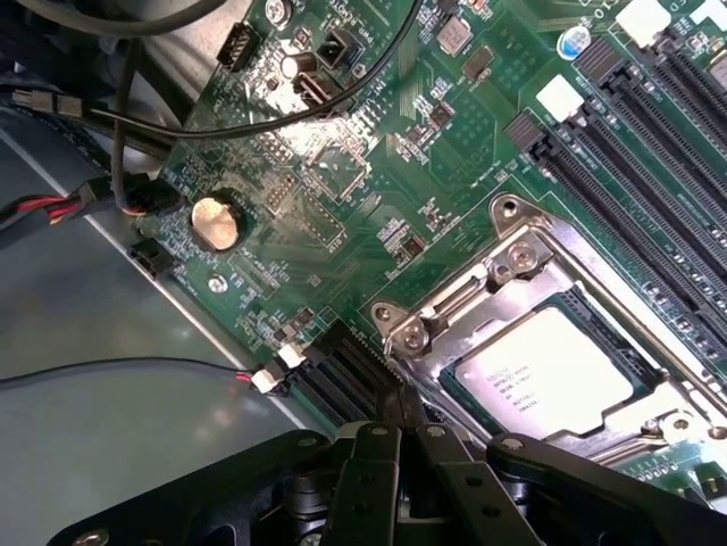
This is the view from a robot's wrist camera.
(1) Which is at less depth: point (551,187) or point (404,325)?
Solution: Point (551,187).
(2) Depth of point (122,400) from the viewer?
Solution: ~15.1 centimeters.
(3) Depth check: is point (644,501) in front of point (225,110) from the camera's point of view? (yes/no)
Solution: Yes.
(4) How far into the scene is the motherboard at (376,159), counting from the camera?
Solution: ~14.0 centimeters.
(5) Tell me the distance from the viewpoint to point (476,196).
Solution: ~13.4 centimeters.
